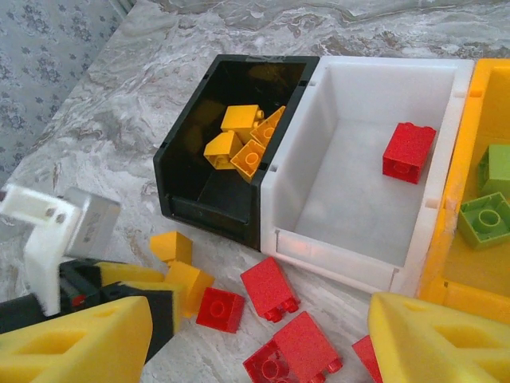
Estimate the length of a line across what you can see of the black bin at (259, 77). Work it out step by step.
Physical size ~ 18.1 cm
Opposite edges: (199, 227), (252, 56)
Apparent size = sqrt((252 - 199)**2 + (227 - 56)**2) = 179 px
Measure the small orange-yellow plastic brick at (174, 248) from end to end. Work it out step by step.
Physical size ~ 4.2 cm
Opposite edges: (150, 248), (192, 248)
Apparent size = 192 - 150 = 42 px
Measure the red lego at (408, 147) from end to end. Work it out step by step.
Physical size ~ 4.7 cm
Opposite edges: (397, 178), (416, 126)
Apparent size = sqrt((416 - 397)**2 + (178 - 126)**2) = 55 px
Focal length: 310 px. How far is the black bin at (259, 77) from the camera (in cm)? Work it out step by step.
Depth = focal length * physical size / apparent size = 310 * 18.1 / 179 = 31.3 cm
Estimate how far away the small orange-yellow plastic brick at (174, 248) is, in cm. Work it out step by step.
Depth = focal length * physical size / apparent size = 310 * 4.2 / 42 = 31.0 cm
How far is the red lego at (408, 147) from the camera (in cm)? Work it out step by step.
Depth = focal length * physical size / apparent size = 310 * 4.7 / 55 = 26.5 cm
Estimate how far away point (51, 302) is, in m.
0.186
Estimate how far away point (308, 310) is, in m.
0.262
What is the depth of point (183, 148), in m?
0.319
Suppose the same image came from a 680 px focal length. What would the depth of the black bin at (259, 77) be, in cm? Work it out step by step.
Depth = focal length * physical size / apparent size = 680 * 18.1 / 179 = 68.8 cm
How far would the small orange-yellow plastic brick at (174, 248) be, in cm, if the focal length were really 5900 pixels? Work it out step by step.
Depth = focal length * physical size / apparent size = 5900 * 4.2 / 42 = 590.0 cm
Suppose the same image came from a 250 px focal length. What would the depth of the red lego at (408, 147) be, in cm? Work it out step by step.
Depth = focal length * physical size / apparent size = 250 * 4.7 / 55 = 21.4 cm
